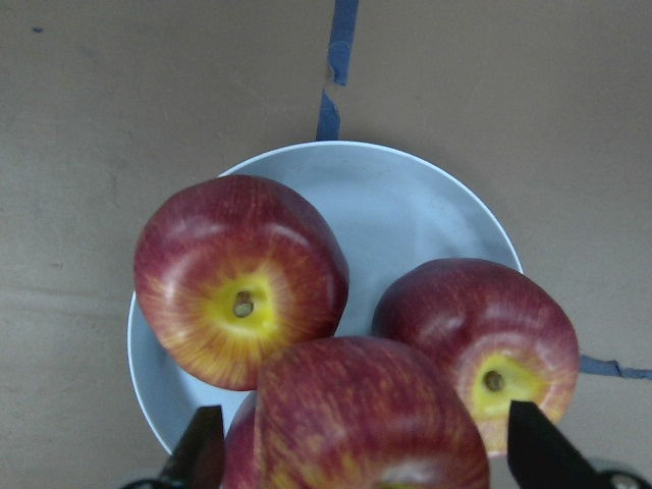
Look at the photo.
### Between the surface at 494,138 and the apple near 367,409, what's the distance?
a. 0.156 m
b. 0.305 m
a. 0.156 m

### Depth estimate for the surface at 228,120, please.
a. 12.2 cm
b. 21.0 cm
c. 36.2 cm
b. 21.0 cm

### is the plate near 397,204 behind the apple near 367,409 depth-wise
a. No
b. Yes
b. Yes

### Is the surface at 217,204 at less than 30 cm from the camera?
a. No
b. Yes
b. Yes

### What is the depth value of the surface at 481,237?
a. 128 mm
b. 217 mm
b. 217 mm

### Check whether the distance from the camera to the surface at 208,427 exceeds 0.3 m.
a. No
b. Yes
a. No

